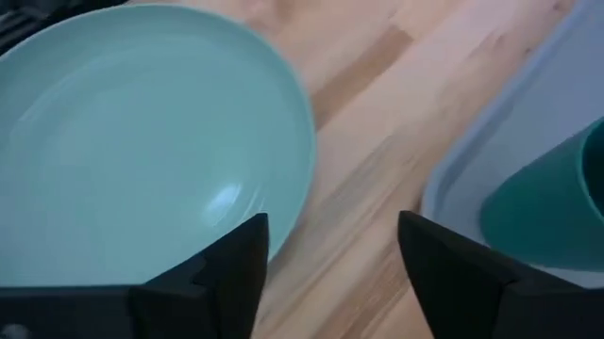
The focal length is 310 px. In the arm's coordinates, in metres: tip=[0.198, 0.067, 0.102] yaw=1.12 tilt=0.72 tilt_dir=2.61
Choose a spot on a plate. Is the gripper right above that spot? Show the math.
Plate: pixel (158, 127)
Spot straight below the gripper: (309, 257)
Error right in the picture ≈ -0.123 m
Error up in the picture ≈ 0.103 m
Picture right, in the arm's axes = (cos(yaw), sin(yaw)) = (cos(1.12), sin(1.12)) = (0.436, 0.900)
Picture up, in the arm's axes = (-sin(yaw), cos(yaw)) = (-0.900, 0.436)
Move = error right * picture right + error up * picture up = -0.123 * (0.436, 0.900) + 0.103 * (-0.900, 0.436) = (-0.146, -0.066) m
Target = tip + move = (0.198, 0.067) + (-0.146, -0.066) = (0.052, 0.001) m
Distance to move = sqrt((-0.146)^2 + (-0.066)^2) = 0.160 m
Lined up (within 0.02 m)? 0.160 >= 0.02, so no
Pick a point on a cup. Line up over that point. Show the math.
Cup: pixel (542, 220)
Spot straight below the gripper: (309, 257)
Error right in the picture ≈ 0.124 m
Error up in the picture ≈ 0.013 m
Picture right, in the arm's axes = (cos(yaw), sin(yaw)) = (cos(1.12), sin(1.12)) = (0.436, 0.900)
Picture up, in the arm's axes = (-sin(yaw), cos(yaw)) = (-0.900, 0.436)
Move = error right * picture right + error up * picture up = 0.124 * (0.436, 0.900) + 0.013 * (-0.900, 0.436) = (0.042, 0.117) m
Target = tip + move = (0.198, 0.067) + (0.042, 0.117) = (0.240, 0.184) m
Distance to move = sqrt(0.042^2 + 0.117^2) = 0.124 m
Lined up before moving (within 0.02 m)? 0.124 >= 0.02, so no
